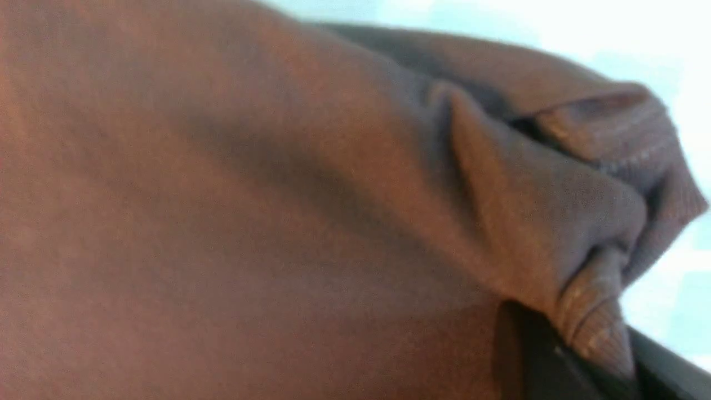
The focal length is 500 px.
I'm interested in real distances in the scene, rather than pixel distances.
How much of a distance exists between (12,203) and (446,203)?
0.119 meters

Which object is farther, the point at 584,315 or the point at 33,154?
the point at 33,154

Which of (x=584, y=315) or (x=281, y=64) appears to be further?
(x=281, y=64)

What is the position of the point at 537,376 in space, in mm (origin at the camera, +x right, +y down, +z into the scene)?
(28, 28, 84)

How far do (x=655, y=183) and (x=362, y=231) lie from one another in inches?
2.83

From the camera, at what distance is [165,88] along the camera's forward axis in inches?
5.21

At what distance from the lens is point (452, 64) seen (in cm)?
13.0

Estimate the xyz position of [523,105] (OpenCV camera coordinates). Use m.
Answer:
(0.038, -0.025, 0.123)

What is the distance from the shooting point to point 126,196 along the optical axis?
137mm

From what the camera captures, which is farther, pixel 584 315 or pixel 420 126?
pixel 420 126

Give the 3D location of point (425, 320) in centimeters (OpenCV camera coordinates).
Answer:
(1.6, 3.0, 13.4)

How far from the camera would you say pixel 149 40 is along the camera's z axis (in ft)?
0.430

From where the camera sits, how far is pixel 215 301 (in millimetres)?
137

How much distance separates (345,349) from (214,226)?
0.049 metres

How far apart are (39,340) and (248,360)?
0.059m

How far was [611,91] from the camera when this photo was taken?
0.118m

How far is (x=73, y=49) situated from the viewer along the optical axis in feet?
0.433

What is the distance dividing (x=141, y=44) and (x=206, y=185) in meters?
0.040

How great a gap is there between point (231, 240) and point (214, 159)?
0.072 ft

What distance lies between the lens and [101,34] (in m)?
0.131

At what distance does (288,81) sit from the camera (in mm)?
131
